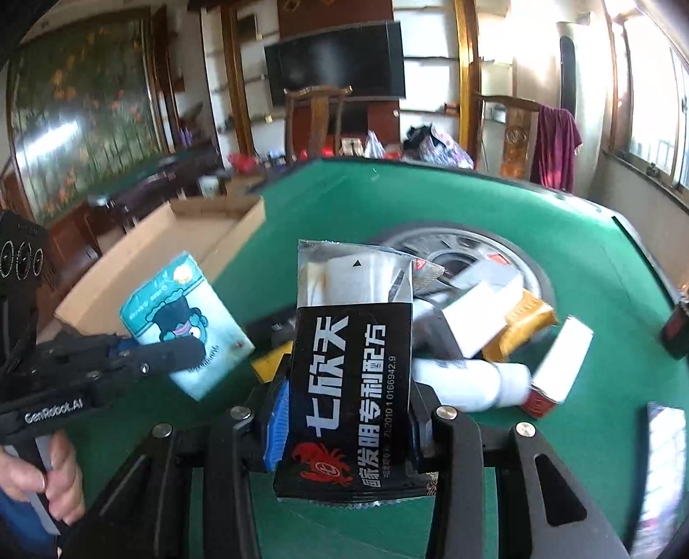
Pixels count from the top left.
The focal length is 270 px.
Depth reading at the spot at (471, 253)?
29.2 cm.
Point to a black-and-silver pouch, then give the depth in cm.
(353, 380), 8.8 cm
